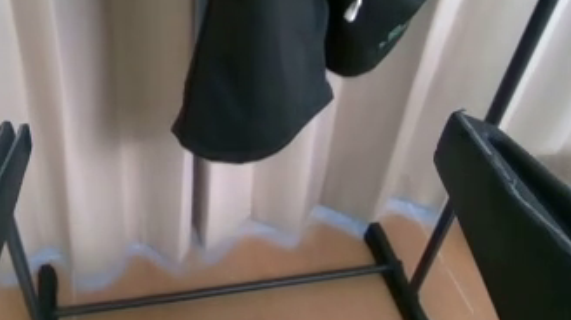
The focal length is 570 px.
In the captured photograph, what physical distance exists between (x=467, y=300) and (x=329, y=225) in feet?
1.138

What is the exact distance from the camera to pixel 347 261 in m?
1.376

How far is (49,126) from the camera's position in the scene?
949 mm

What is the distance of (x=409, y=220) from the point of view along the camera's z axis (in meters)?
1.499

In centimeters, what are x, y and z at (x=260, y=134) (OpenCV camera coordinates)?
(-3.0, -2.8, 63.1)

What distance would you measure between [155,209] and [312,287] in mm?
398

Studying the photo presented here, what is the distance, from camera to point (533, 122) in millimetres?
1350

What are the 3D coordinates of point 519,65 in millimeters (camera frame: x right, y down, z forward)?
(323, -133, 858)

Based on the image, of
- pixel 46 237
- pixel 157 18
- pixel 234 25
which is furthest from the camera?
pixel 46 237

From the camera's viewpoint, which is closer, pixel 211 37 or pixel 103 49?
pixel 211 37

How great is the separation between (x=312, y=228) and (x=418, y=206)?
0.895ft

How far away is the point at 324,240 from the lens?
1416mm

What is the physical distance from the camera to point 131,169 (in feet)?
3.738

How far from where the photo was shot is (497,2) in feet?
3.632

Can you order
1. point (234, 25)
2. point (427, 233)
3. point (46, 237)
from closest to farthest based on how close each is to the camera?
1. point (234, 25)
2. point (46, 237)
3. point (427, 233)

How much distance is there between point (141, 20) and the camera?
2.943 feet

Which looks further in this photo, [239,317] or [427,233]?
[427,233]

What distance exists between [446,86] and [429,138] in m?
0.141

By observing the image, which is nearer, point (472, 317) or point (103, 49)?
point (103, 49)

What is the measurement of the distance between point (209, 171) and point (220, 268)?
307 millimetres

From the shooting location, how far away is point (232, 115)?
59.9 cm

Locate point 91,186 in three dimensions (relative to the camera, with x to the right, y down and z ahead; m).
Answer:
(-0.384, 0.053, 1.080)

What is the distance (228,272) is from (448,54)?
0.662m
